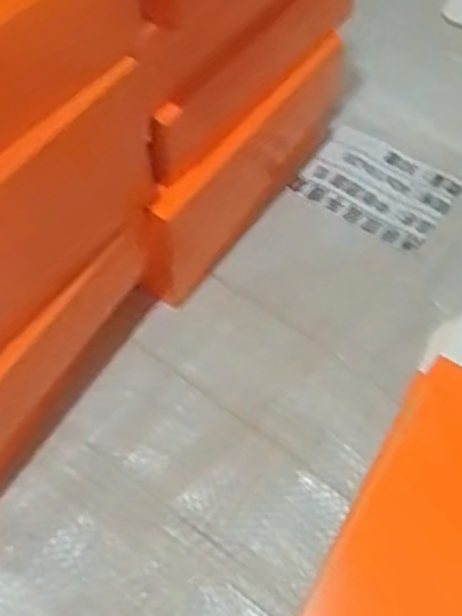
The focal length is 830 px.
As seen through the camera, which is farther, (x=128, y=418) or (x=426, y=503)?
(x=128, y=418)

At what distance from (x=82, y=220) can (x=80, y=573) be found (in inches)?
6.74

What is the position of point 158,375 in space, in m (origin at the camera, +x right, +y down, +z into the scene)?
(-0.039, 0.037, 0.457)

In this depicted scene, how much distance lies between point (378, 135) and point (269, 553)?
28.2 centimetres

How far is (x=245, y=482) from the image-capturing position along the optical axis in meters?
0.427

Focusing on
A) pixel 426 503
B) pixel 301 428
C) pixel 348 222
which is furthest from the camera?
pixel 348 222

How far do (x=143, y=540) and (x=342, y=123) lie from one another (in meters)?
0.296

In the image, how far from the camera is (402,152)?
536 mm

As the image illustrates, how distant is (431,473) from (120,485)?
15.9cm

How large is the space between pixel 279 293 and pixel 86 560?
18.3 centimetres

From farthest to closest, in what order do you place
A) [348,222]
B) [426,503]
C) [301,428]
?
[348,222], [301,428], [426,503]

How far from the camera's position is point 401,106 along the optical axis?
560 millimetres

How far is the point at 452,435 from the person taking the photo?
39.4cm

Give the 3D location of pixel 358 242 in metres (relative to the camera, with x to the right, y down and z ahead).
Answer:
(0.077, -0.039, 0.501)

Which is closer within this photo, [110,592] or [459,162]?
[110,592]

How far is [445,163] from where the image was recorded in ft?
1.726

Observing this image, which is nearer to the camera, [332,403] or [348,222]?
[332,403]

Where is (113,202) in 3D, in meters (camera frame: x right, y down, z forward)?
(-0.051, -0.046, 0.383)

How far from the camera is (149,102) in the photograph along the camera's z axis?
36.7 cm

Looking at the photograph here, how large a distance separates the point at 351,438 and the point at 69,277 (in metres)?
0.169

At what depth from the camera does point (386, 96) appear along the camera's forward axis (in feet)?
1.851

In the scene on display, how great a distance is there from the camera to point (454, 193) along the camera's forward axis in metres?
0.511

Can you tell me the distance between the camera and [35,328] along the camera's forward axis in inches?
14.76
